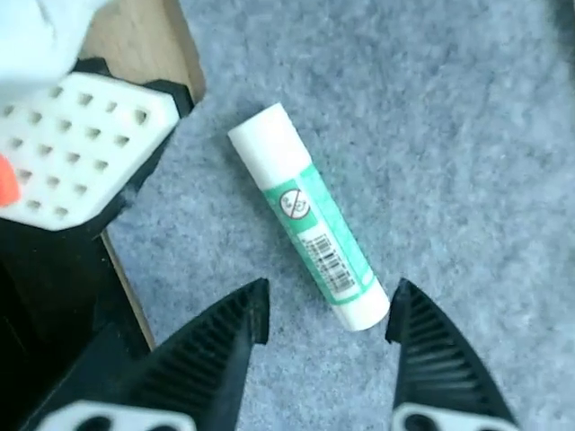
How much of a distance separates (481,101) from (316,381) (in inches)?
4.84

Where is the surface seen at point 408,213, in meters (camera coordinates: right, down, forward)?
(0.040, -0.001, 0.146)

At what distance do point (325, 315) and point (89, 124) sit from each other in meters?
0.105

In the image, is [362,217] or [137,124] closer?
[137,124]

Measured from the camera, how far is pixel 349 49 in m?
0.129

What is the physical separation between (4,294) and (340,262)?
13.1 centimetres

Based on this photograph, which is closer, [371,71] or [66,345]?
[371,71]

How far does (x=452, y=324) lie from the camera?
10.2 cm

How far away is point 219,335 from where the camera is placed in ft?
0.330

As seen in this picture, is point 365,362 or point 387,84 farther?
point 365,362

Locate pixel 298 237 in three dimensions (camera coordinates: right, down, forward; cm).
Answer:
(0.0, 0.7, 12.9)

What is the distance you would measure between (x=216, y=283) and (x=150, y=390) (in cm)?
7.4

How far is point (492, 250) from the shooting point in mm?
149

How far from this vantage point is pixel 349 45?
0.423 feet

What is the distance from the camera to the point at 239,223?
0.148m

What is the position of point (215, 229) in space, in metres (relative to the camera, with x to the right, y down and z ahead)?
(-0.030, 0.005, 0.148)

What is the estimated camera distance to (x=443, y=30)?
5.01 inches

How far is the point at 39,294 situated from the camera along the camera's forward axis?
15.8cm

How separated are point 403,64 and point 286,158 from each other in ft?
0.162

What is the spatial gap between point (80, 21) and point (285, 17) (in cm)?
5.8

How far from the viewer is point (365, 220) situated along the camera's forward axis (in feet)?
0.482
